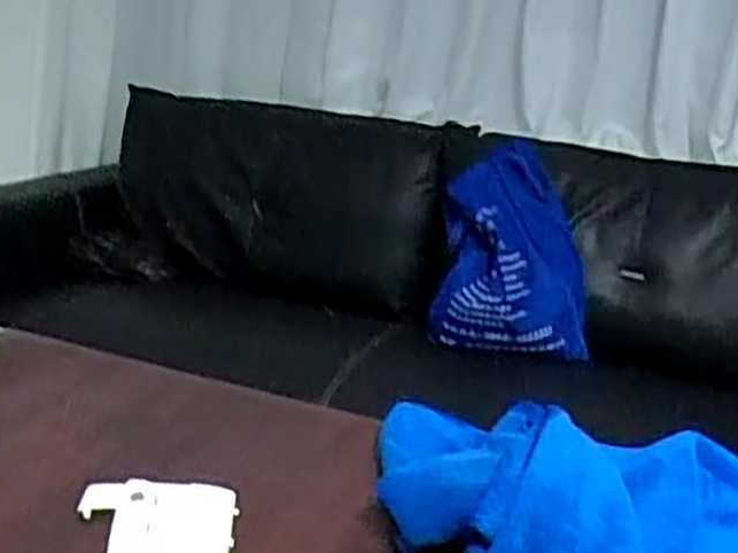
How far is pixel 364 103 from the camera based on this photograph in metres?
2.287

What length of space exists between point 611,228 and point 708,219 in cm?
20.8

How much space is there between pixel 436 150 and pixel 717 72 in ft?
2.075

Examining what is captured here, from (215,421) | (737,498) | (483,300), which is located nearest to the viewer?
(737,498)

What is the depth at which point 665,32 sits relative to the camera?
1.878 meters

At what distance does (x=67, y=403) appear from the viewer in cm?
62.4

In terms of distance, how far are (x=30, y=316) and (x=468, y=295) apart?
1145 mm

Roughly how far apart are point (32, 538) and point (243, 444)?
152 mm

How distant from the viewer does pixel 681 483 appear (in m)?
0.530

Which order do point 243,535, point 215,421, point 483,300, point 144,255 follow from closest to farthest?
point 243,535 → point 215,421 → point 483,300 → point 144,255

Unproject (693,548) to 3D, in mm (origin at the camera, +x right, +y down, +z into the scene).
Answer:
(169, 142, 474)

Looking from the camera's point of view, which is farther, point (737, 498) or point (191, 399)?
point (191, 399)

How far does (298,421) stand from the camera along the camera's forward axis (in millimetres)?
636

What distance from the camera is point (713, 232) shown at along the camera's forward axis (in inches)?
70.68

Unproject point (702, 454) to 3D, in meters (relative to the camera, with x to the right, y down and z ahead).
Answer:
(0.206, 0.110, 0.564)

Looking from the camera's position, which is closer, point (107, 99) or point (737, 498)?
point (737, 498)

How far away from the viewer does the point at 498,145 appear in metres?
2.137

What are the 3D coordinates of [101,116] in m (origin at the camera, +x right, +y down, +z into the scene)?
(-0.661, -0.396, 2.264)

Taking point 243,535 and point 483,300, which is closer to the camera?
point 243,535

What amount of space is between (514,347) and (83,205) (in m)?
1.121

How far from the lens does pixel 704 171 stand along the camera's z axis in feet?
6.338

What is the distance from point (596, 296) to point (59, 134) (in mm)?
1357

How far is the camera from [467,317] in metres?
1.688
